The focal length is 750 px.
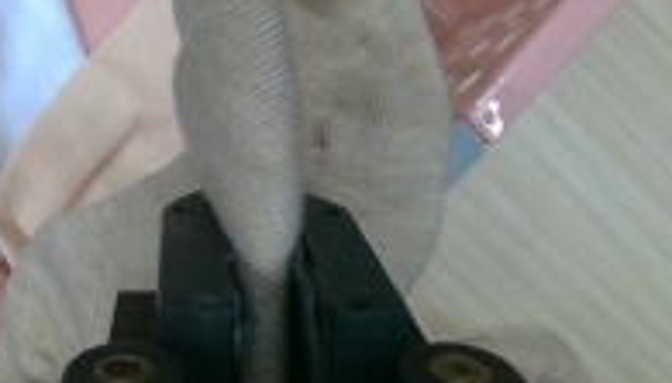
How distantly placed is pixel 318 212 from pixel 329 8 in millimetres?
41

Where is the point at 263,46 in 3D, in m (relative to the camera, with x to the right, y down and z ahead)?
(-0.009, -0.019, 0.096)

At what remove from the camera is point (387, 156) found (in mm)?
139

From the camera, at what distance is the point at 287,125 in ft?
0.32

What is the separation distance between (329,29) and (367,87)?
1.2 centimetres

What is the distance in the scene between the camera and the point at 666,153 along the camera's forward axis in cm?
30.0

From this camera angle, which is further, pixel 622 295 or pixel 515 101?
pixel 622 295

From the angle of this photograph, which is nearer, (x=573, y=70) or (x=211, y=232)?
(x=211, y=232)

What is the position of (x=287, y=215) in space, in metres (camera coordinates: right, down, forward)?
(-0.006, 0.003, 0.096)

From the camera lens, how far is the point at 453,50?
0.25m

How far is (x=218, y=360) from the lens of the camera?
3.08 inches

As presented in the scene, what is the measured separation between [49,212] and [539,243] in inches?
6.83

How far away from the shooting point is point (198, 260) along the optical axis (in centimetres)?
8.8

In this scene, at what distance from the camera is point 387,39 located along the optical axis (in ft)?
0.44

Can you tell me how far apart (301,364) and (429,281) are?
19.8 cm

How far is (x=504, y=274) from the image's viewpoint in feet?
0.94

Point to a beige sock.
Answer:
(298, 53)

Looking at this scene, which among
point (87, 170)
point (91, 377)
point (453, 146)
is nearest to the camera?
point (91, 377)
